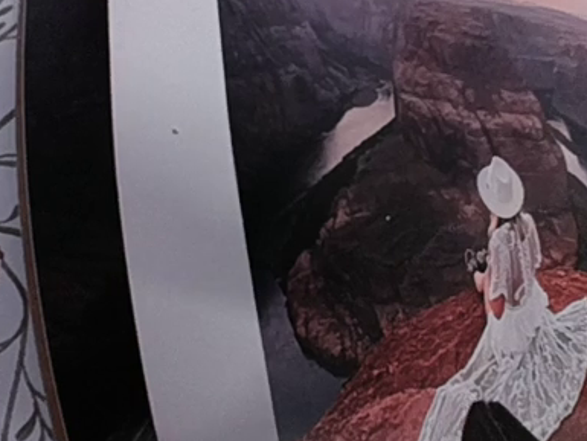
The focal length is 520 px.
the spot at pixel (171, 93) observed depth (cm)	13
the spot at pixel (29, 160) distance from viewpoint (cm)	11
estimated depth of the spot at pixel (275, 217) (cm)	14
3D distance between the spot at pixel (468, 58) and the spot at pixel (447, 139) (cm)	4
